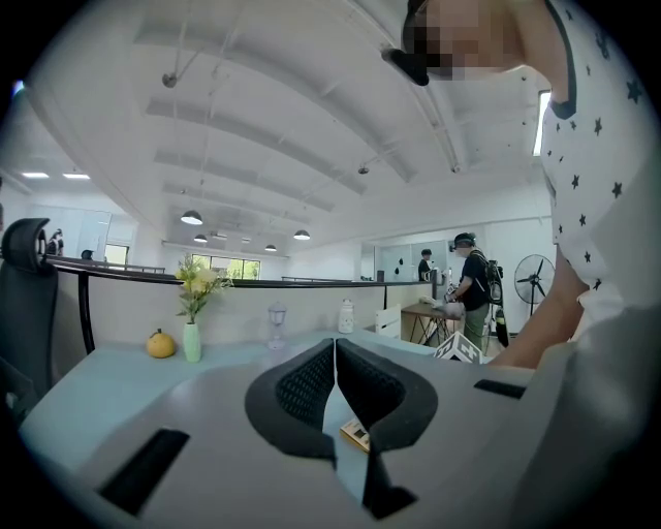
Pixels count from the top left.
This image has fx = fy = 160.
<question>What's the range from the camera to the spot at pixel [412, 137]? [feet]</question>
<answer>approximately 7.4 feet</answer>
<question>Guess how far the spot at pixel [329, 137] is from the lens. [feet]</question>
<answer>approximately 8.5 feet</answer>
<question>Can you estimate how far the spot at pixel [273, 150] is from the spot at pixel [261, 231]? [feet]</question>
<answer>approximately 12.5 feet</answer>
<question>Distance between the spot at pixel [329, 137] and the spot at pixel [258, 232] please
[feet]</question>
<answer>approximately 14.9 feet</answer>
<question>Is the camera closer to the spot at pixel [258, 232] than to the spot at pixel [215, 281]? Yes or no?</question>
<answer>no</answer>
<question>distance the spot at pixel [215, 281] and the spot at pixel [412, 137]
[feet]</question>
<answer>approximately 11.6 feet</answer>
